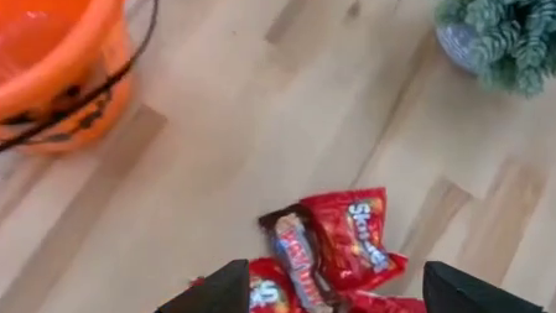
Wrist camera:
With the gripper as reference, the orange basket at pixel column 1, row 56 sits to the left.
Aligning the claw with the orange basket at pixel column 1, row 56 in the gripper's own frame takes 21.2 centimetres to the left and 6.0 centimetres up.
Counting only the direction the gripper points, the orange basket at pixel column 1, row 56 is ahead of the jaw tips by 18.7 centimetres.
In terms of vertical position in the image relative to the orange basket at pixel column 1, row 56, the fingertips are further down.
